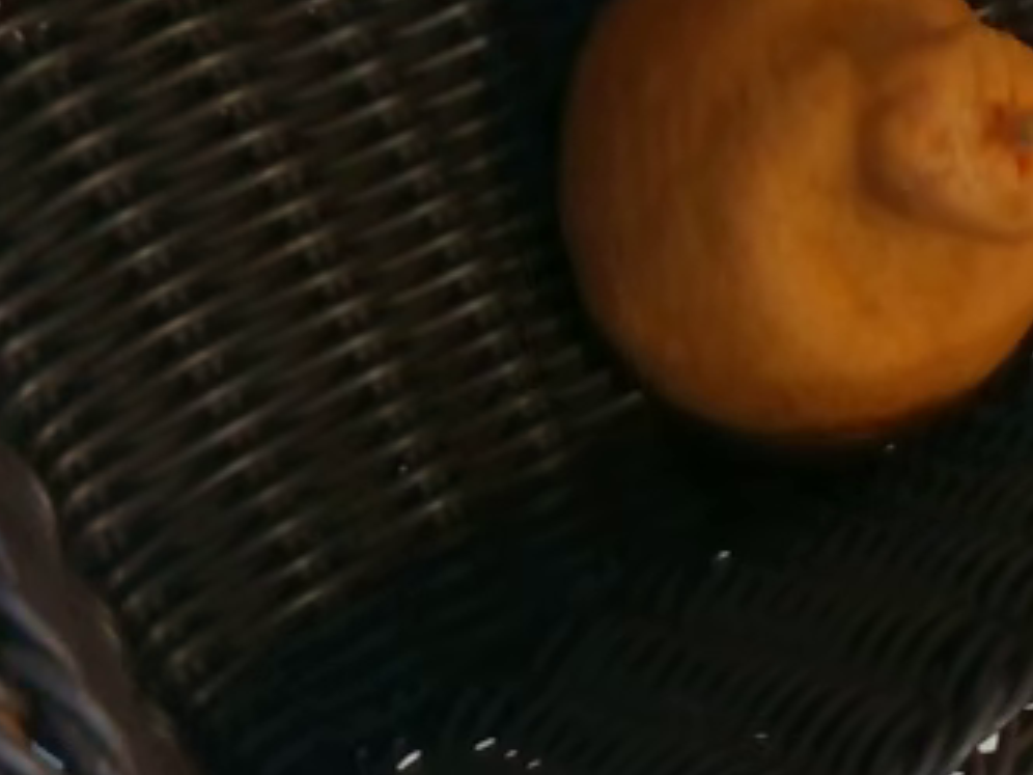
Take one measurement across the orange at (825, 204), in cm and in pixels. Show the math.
True span: about 10.0 cm
Edge pixels: (599, 22), (1011, 354)
Span in pixels = sqrt((1011 - 599)^2 + (354 - 22)^2) = 529 px
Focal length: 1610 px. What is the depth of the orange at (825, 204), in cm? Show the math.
Depth = focal length * true span / span in pixels = 1610 * 10.0 / 529 = 30.4 cm
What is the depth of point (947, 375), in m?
0.309
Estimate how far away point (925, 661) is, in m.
0.268
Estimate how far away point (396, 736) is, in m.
0.300
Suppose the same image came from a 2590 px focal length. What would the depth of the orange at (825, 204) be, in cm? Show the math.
Depth = focal length * true span / span in pixels = 2590 * 10.0 / 529 = 49.0 cm
